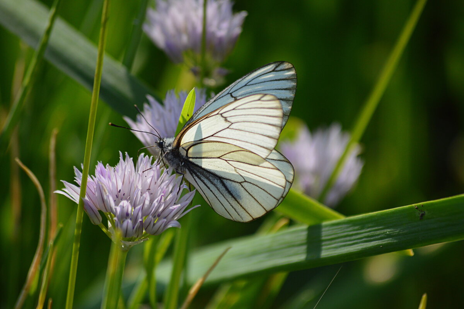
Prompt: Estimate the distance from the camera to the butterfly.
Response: approx. 18.2 cm

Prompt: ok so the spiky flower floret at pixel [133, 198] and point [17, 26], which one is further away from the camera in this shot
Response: point [17, 26]

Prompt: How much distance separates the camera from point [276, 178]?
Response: approx. 17.4 cm

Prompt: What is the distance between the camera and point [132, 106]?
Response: approx. 19.1 cm

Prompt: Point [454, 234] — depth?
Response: approx. 15.0 cm

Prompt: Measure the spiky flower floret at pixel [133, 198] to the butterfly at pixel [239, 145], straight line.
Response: approx. 4.4 cm

